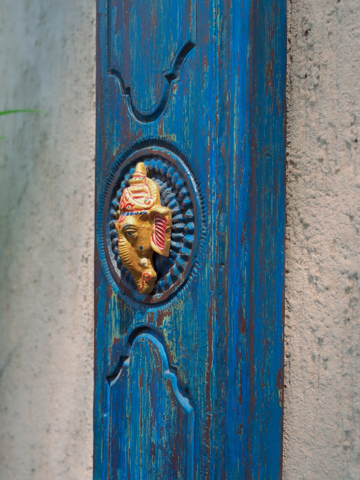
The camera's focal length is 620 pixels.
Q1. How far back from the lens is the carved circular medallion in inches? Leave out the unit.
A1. 20

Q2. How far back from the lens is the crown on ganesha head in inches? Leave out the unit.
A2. 20

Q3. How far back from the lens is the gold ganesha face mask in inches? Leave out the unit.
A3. 20

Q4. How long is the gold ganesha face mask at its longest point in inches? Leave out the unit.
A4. 4

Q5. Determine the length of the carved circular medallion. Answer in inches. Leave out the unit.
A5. 5

